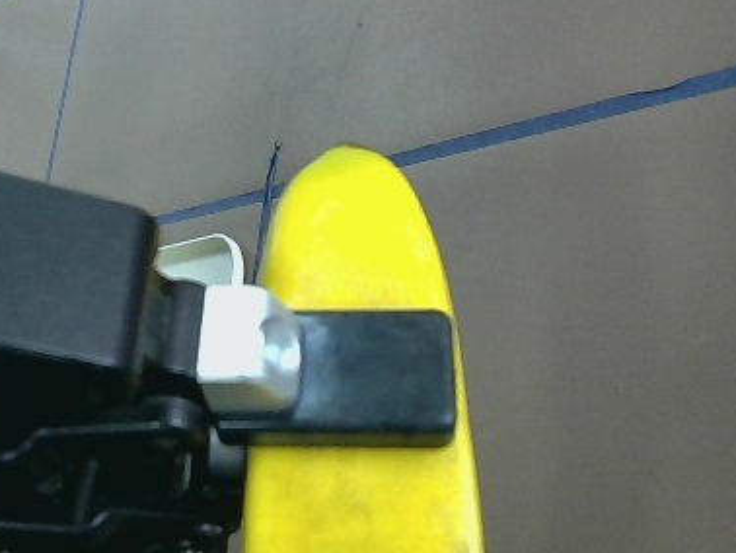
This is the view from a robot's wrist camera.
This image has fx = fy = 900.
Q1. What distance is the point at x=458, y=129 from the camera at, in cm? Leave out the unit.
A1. 54.3

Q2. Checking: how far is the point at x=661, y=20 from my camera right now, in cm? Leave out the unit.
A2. 46.3

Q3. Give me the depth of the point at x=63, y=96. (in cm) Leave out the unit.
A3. 98.6

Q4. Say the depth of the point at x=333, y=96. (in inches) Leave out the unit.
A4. 25.1

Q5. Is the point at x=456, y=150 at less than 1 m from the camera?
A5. Yes.

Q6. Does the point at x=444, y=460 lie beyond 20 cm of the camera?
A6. No.

